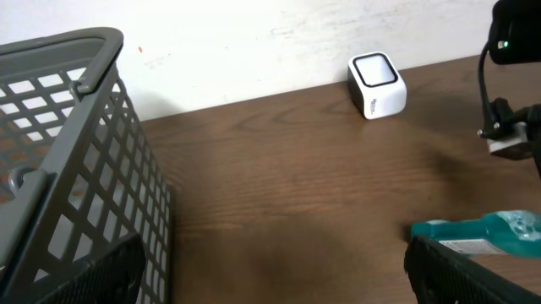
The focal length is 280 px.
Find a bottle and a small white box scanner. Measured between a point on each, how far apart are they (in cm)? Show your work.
Bottle: at (504, 233), depth ≈ 25.4 cm
Small white box scanner: at (376, 85), depth ≈ 53.2 cm
Gap across the image ≈ 20.6 cm
Depth gap = 53.2 - 25.4 = 27.8 cm
Total distance = √(gap across the image² + depth gap²) = √(20.6² + 27.8²) = 34.6 cm
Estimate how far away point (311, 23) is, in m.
0.579
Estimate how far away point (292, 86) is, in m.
0.672
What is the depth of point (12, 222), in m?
0.139
